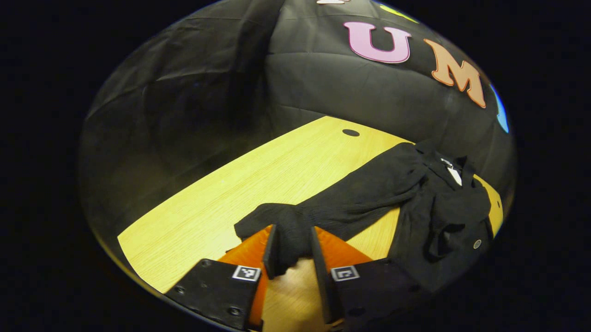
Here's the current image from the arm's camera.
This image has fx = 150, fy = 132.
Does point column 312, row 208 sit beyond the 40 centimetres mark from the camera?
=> no
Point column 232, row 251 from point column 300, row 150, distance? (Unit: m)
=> 0.236 metres or so.
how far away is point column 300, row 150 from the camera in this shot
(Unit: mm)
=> Depth: 286 millimetres.
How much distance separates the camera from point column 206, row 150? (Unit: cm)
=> Roughly 50.7 centimetres.
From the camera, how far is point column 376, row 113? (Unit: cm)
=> 48.9 centimetres.
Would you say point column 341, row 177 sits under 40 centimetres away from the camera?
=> yes
